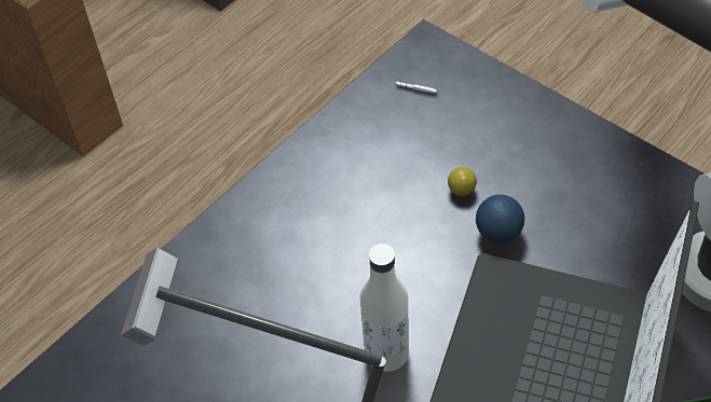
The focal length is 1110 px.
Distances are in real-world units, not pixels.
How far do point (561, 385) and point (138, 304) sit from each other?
635 mm

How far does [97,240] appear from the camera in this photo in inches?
97.21

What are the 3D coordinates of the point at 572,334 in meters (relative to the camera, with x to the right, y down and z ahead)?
(0.288, 0.178, 1.474)

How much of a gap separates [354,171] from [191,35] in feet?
4.284

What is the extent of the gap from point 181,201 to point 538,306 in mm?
1217

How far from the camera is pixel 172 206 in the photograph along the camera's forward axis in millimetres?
2518

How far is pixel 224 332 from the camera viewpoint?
1.517 m

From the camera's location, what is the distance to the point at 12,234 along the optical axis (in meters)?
2.491

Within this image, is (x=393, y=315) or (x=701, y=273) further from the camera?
(x=701, y=273)

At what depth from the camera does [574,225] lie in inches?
62.84

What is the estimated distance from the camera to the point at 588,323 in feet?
4.864

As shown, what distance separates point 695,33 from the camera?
1.276 metres

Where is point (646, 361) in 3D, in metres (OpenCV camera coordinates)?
(0.344, 0.190, 1.308)

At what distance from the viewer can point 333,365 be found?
1477mm

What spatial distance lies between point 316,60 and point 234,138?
312 millimetres
